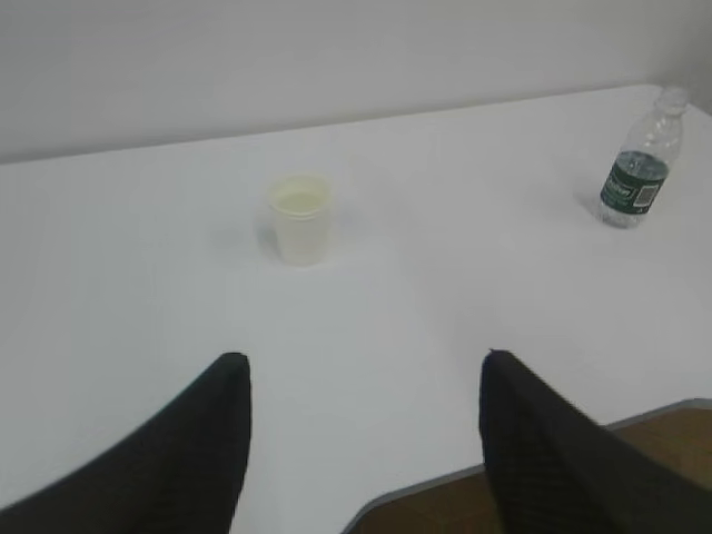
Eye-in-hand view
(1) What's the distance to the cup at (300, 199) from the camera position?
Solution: Around 64.9 cm
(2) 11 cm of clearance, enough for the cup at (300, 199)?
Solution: Yes
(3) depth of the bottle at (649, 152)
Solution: Around 63.3 cm
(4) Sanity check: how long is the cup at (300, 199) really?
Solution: Around 10.3 cm
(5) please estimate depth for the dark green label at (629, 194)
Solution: Around 65.4 cm
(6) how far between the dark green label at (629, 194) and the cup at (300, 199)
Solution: Around 39.0 cm
